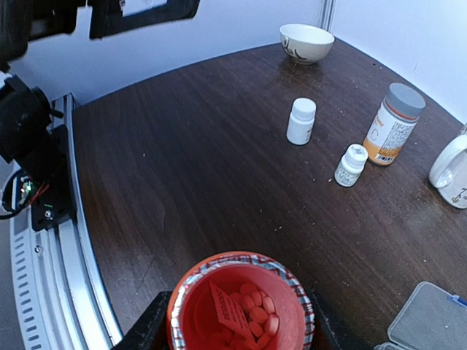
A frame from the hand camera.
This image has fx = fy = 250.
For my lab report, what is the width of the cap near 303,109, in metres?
0.028 m
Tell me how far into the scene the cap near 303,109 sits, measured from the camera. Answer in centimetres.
29.2 cm
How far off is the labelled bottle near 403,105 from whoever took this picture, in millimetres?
233 mm
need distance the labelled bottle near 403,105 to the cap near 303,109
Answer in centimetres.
12.3 cm
